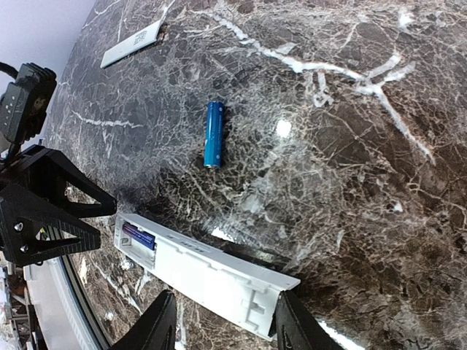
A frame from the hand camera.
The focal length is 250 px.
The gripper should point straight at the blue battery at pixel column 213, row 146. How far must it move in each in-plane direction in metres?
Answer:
left: 0.009 metres / up: 0.038 metres
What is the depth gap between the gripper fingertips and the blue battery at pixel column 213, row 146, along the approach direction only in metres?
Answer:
0.083 metres
